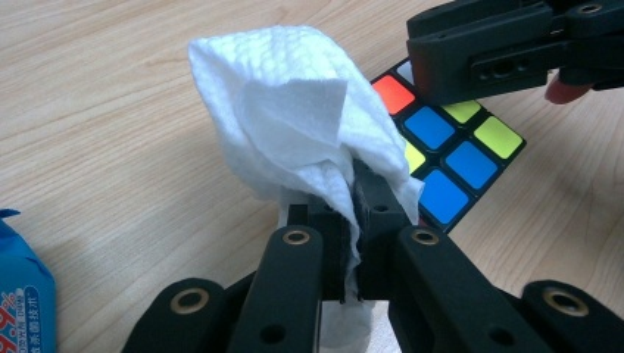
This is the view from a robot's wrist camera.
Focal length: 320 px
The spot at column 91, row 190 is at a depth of 14.1 centimetres.
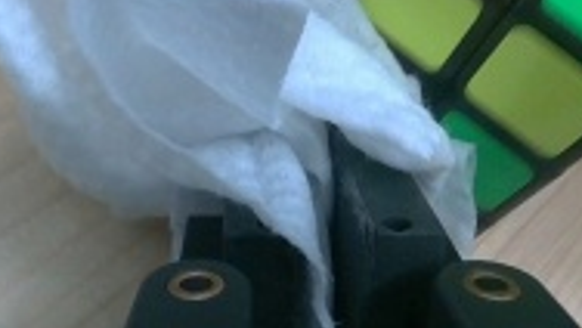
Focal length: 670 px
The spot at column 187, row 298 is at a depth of 6.8 centimetres.
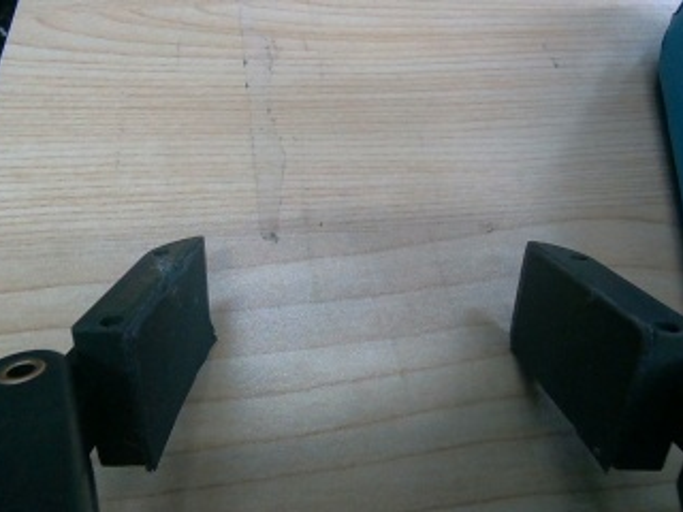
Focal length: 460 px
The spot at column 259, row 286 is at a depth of 10.9 centimetres.
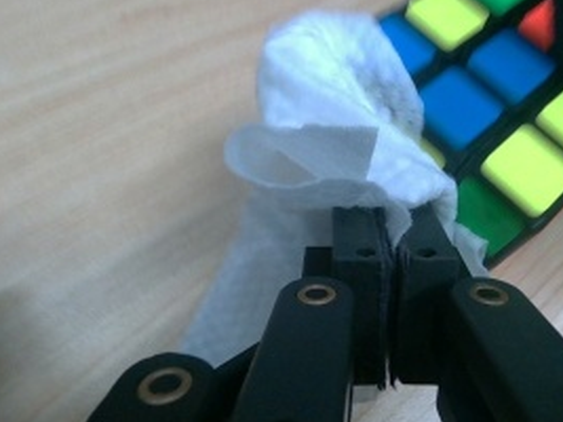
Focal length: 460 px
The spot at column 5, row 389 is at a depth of 11.8 centimetres.
